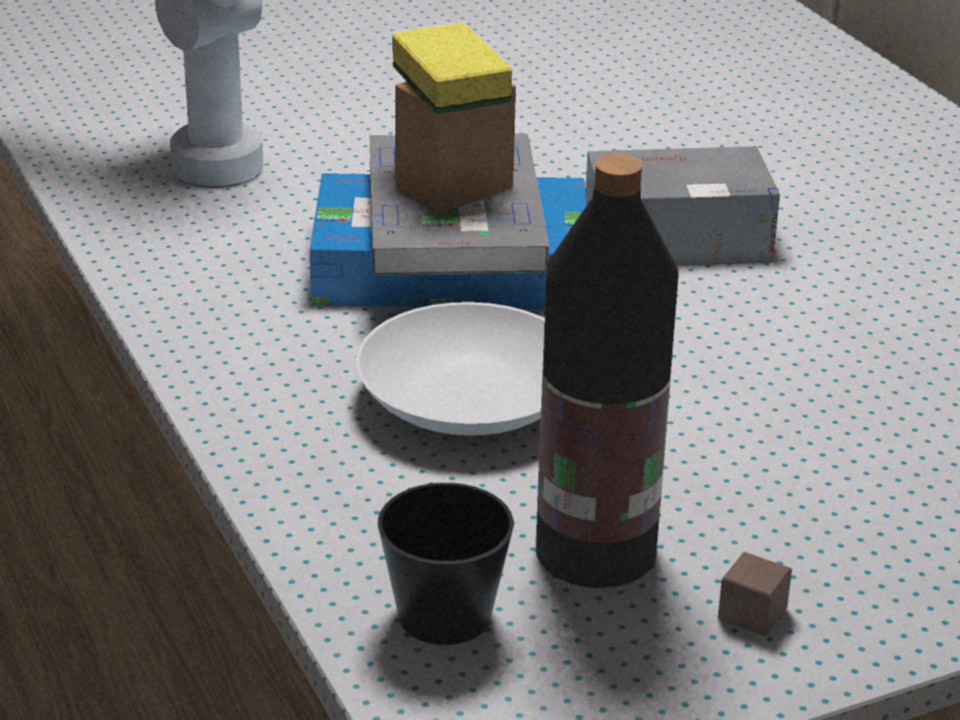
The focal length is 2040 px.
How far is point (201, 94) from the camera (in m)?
1.91
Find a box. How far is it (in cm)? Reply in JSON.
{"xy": [706, 202], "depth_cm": 180.3}
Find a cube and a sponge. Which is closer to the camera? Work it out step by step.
Cube: pixel (754, 593), depth ≈ 138.5 cm
Sponge: pixel (451, 68), depth ≈ 168.0 cm
Compare the depths: 138.5 < 168.0
Closer to the camera: cube
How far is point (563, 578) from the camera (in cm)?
144.6
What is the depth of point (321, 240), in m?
1.75
